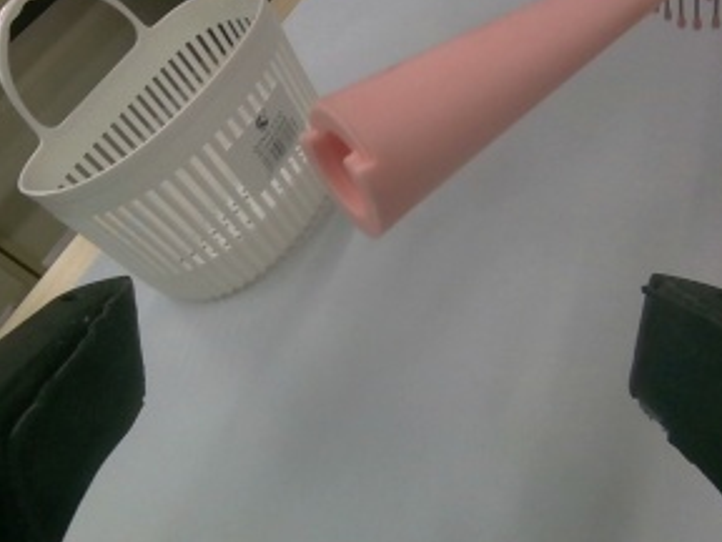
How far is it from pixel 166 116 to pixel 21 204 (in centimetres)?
124.3

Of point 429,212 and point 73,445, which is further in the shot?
point 429,212

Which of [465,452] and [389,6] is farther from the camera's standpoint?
[389,6]

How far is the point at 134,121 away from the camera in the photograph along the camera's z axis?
31.1 centimetres

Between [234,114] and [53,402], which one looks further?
[234,114]

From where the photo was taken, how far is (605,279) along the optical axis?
209 mm

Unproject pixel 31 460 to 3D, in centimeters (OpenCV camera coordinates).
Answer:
(-3.8, 2.2, 6.1)

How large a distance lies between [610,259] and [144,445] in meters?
0.223

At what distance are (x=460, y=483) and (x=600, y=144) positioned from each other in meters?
0.161

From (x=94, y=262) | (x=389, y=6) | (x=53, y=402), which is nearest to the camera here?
(x=53, y=402)

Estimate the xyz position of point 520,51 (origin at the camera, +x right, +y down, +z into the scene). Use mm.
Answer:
(32, -45, 112)

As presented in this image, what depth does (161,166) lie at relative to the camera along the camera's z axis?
0.745 ft

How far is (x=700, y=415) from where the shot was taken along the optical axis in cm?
8.3

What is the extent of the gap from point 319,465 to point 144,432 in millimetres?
103

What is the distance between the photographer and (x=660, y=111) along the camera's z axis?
246mm

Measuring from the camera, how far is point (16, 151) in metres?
1.292

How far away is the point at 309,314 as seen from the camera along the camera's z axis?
0.862ft

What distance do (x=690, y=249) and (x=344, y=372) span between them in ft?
0.458

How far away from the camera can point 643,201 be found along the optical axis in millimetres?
223

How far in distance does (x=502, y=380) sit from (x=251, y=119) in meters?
0.157

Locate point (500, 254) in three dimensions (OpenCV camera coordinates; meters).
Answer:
(0.059, -0.007, 0.236)

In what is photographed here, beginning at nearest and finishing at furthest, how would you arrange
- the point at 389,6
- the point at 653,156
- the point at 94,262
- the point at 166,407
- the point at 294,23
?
the point at 653,156, the point at 166,407, the point at 94,262, the point at 389,6, the point at 294,23

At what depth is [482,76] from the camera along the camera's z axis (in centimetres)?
10.9
